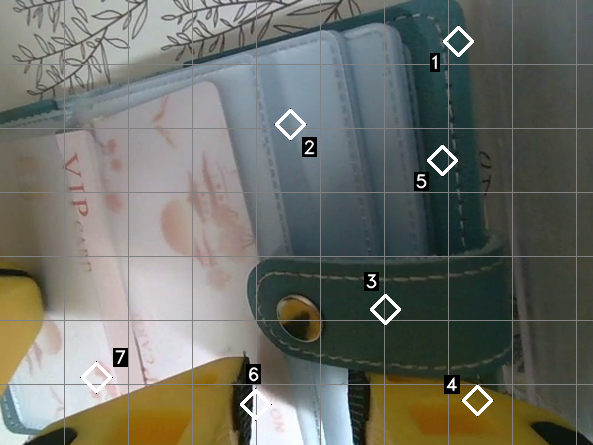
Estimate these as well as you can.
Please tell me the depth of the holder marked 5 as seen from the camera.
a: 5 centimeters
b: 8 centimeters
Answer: b
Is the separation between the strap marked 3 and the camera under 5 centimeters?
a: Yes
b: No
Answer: b
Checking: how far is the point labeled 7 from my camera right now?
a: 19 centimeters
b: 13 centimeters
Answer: b
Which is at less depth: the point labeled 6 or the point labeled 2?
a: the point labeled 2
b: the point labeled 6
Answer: a
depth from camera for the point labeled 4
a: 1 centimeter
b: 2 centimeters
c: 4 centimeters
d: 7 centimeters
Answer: d
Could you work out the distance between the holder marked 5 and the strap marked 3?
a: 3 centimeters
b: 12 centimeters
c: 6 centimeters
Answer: a
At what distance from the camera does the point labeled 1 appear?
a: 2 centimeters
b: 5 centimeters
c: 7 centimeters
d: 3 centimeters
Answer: c
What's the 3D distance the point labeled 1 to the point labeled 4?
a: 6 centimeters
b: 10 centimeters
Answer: a
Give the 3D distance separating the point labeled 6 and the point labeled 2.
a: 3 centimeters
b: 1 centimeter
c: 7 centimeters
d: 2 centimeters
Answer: c
